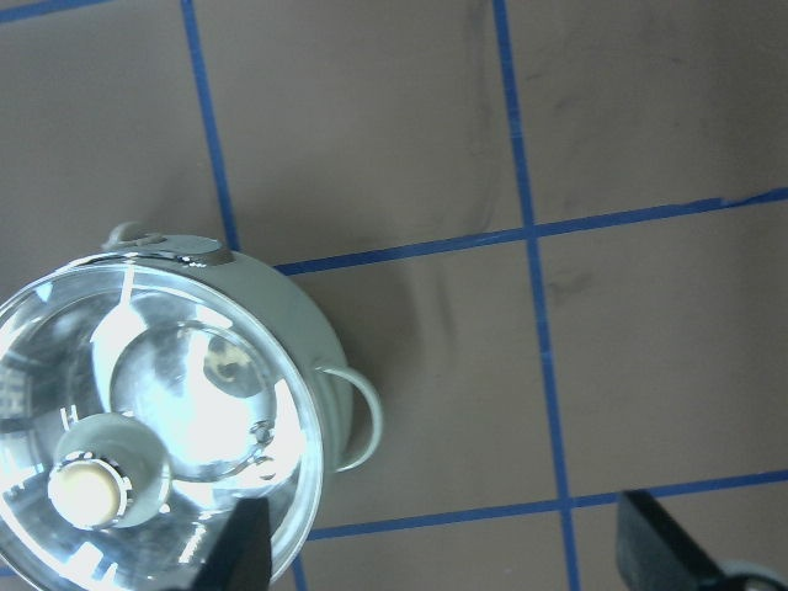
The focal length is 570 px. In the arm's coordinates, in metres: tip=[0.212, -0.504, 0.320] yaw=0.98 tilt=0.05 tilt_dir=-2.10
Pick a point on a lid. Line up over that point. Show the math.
Lid: at (154, 406)
Spot straight below the gripper: (432, 327)
Gap right in the image ≈ -0.202 m
Gap up in the image ≈ -0.042 m
Image right, in the arm's axes = (cos(yaw), sin(yaw)) = (cos(0.98), sin(0.98)) = (0.557, 0.830)
Image up, in the arm's axes = (-sin(yaw), cos(yaw)) = (-0.830, 0.557)
Move = gap right · image right + gap up · image up = -0.202 · (0.557, 0.830) + (-0.042) · (-0.830, 0.557) = (-0.078, -0.191) m
New position = tip + move = (0.212, -0.504) + (-0.078, -0.191) = (0.134, -0.695) m
Length of the move = √((-0.078)² + (-0.191)²) = 0.206 m
Lined up already (within 0.02 m)? 0.206 ≥ 0.02, so no
